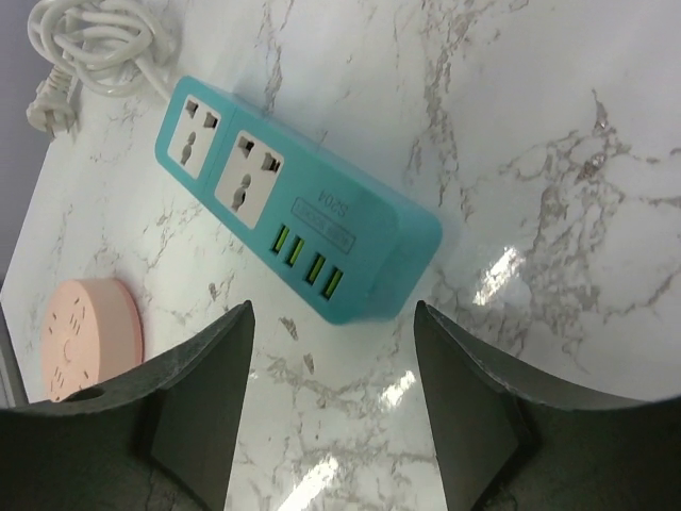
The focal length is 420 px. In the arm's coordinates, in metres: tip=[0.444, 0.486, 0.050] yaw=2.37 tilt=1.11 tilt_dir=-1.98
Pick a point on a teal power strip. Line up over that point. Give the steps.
Teal power strip: at (348, 242)
Going straight down, the gripper lands at: (333, 314)
Gap right in the picture ≈ 0.010 m
Gap up in the picture ≈ 0.025 m
Picture right, in the arm's axes = (cos(yaw), sin(yaw)) = (cos(2.37), sin(2.37)) = (-0.717, 0.697)
Picture up, in the arm's axes = (-sin(yaw), cos(yaw)) = (-0.697, -0.717)
Move = gap right × picture right + gap up × picture up = 0.010 × (-0.717, 0.697) + 0.025 × (-0.697, -0.717) = (-0.025, -0.011) m
Goal = tip + move = (0.444, 0.486) + (-0.025, -0.011) = (0.419, 0.475) m
Distance to move = √((-0.025)² + (-0.011)²) = 0.027 m
Already lined up (within 0.02 m)? 0.027 ≥ 0.02, so no
